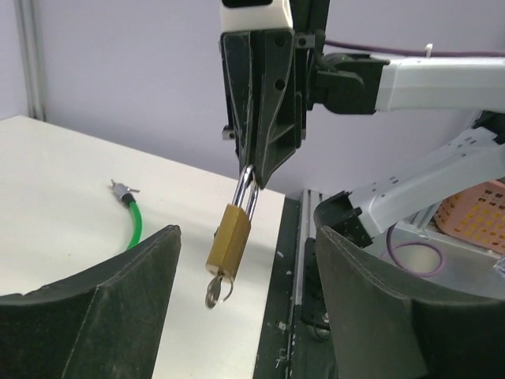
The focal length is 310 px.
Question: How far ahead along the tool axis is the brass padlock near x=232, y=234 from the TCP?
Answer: About 1.9 cm

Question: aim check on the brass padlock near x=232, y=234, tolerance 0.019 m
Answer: Nope

